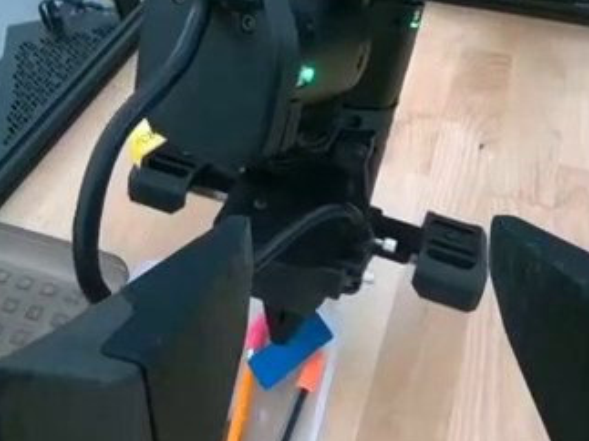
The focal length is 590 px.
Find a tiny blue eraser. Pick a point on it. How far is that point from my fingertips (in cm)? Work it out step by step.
Where the fingertips would meet: at (375, 245), depth ≈ 11.0 cm
Tiny blue eraser: at (276, 361), depth ≈ 33.7 cm
Ahead = object depth − fingertip depth = 33.7 − 11.0 = 22.7 cm
Right of the fingertips ≈ -3.5 cm
Down from the fingertips ≈ 10.6 cm
Total distance = √(ahead² + right² + down²) = √(22.7² + (-3.5)² + 10.6²) = 25.3 cm
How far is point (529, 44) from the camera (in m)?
0.559
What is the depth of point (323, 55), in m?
0.191
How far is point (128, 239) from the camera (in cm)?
42.1
